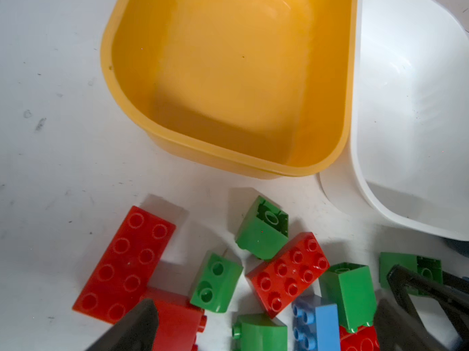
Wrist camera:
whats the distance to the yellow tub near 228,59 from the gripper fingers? 20.5 centimetres
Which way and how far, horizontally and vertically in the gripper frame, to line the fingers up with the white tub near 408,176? 17.3 centimetres to the right, 3.1 centimetres down
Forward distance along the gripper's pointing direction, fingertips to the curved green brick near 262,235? 7.4 centimetres
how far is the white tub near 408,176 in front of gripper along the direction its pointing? 17.7 centimetres
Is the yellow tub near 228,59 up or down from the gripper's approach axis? up
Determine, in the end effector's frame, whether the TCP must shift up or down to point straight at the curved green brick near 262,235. down
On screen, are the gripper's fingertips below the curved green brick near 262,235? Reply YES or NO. YES
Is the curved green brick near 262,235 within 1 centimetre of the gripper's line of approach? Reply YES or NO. NO
